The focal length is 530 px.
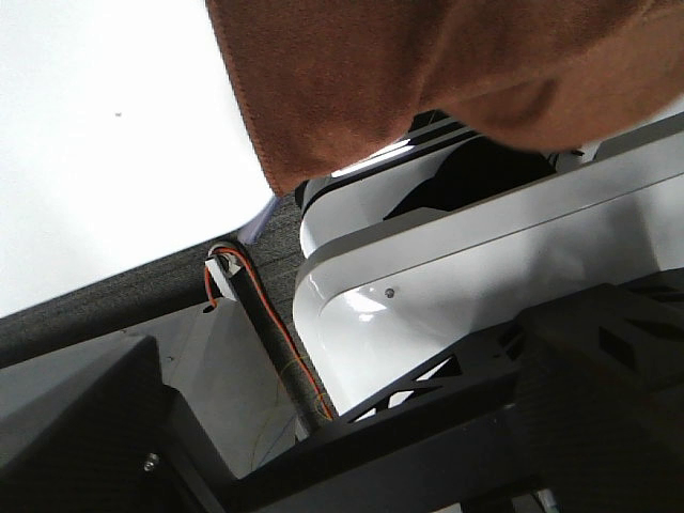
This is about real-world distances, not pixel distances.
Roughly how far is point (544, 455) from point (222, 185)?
191 mm

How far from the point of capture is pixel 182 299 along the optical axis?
1351mm

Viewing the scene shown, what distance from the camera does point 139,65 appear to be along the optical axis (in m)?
0.234

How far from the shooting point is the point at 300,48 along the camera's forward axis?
9.01 inches

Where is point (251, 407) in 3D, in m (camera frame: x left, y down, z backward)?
(0.199, 0.394, -1.194)

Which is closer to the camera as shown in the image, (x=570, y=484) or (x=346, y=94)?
(x=570, y=484)

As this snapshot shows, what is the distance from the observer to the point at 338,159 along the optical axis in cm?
25.4

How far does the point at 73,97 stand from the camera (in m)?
0.239

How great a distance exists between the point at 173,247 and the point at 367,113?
120 millimetres

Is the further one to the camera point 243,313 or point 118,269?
point 243,313

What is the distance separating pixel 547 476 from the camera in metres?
0.108

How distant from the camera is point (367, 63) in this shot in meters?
0.232

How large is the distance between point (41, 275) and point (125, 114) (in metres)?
0.101

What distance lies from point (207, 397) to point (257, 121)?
93.6cm

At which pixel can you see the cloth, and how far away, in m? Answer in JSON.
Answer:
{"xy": [406, 75], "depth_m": 0.234}

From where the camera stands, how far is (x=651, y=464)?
0.075 m

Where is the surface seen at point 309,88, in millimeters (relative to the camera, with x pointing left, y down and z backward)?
(14, -65, -236)

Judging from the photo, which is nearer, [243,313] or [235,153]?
[235,153]
